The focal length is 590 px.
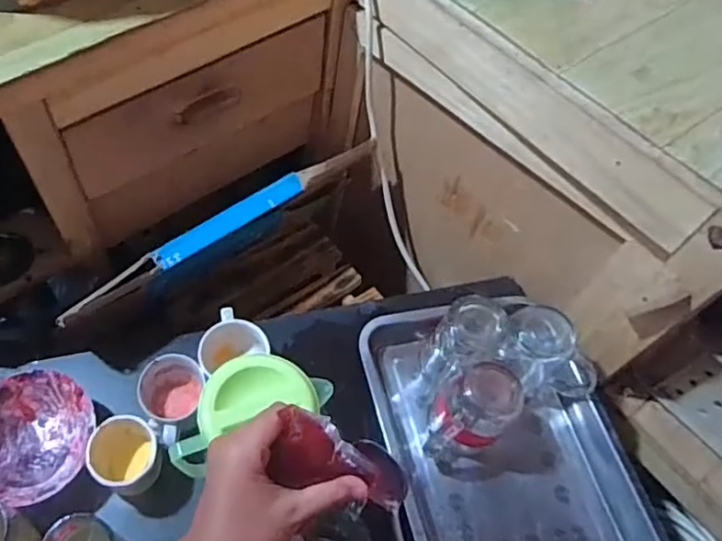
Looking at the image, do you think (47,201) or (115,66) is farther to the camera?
(47,201)

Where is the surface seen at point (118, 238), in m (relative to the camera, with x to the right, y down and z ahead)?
(-0.391, -0.052, 0.888)

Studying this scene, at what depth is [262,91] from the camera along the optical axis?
86.7cm

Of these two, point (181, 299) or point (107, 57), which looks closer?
point (107, 57)

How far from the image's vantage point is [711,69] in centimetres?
69.2

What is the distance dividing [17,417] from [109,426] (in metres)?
0.131

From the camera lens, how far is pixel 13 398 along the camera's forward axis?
658mm

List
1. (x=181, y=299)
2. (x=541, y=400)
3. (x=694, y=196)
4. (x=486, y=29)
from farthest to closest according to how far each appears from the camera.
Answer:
(x=181, y=299) > (x=541, y=400) > (x=486, y=29) > (x=694, y=196)

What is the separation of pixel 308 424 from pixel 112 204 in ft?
1.882

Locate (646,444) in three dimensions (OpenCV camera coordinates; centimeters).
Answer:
(35.7, 22.6, 85.6)

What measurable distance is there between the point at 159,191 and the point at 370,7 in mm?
398

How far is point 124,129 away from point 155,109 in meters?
0.049

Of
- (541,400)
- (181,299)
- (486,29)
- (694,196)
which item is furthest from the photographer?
(181,299)

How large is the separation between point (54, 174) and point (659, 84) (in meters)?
0.704

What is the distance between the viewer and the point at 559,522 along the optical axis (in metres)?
0.726

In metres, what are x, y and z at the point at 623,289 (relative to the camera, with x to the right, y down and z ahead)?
(0.284, 0.021, 0.736)

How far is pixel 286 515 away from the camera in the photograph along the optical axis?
0.378 m

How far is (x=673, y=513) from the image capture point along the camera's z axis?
89.8 centimetres

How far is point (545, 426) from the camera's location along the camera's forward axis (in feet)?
2.568

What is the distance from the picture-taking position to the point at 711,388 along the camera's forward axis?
2.591 feet

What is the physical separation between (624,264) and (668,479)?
313mm

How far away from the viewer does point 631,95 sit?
659 mm

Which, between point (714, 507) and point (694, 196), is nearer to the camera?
point (694, 196)
